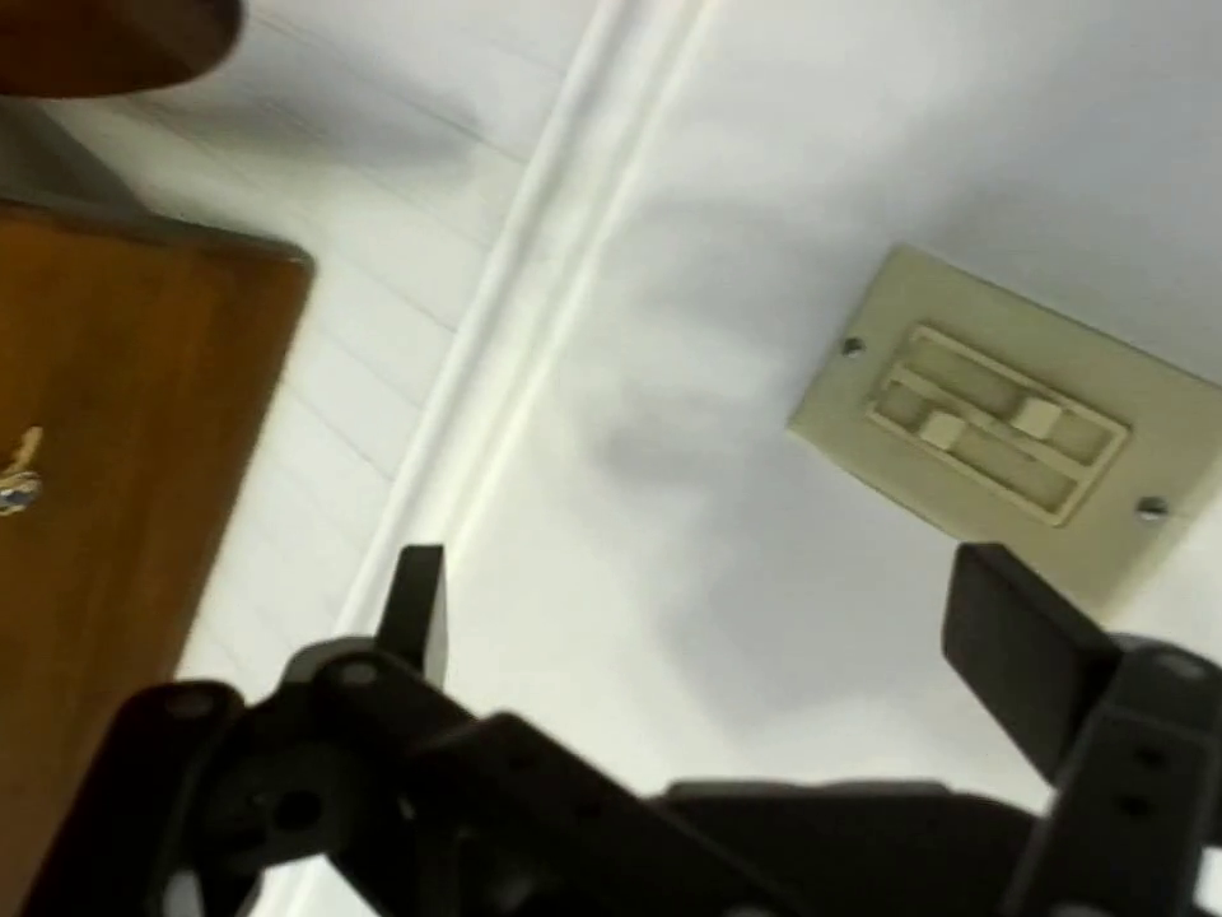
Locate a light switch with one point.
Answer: (997,427)
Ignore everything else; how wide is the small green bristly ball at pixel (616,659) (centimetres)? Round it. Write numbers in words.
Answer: No small green bristly ball visible.
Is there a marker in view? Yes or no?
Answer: No.
